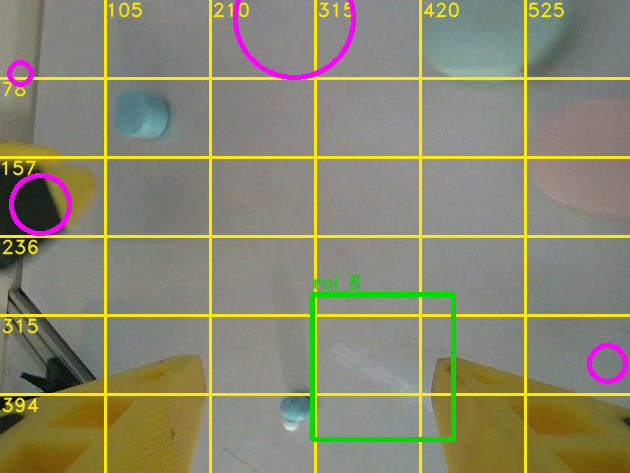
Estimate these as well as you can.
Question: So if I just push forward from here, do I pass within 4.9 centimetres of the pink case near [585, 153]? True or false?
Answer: False.

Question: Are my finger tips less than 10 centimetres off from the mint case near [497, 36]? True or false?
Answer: False.

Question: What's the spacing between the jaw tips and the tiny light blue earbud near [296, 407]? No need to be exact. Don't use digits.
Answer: Seventeen centimetres.

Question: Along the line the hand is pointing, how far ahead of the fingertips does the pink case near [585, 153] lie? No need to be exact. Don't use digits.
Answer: Seven centimetres.

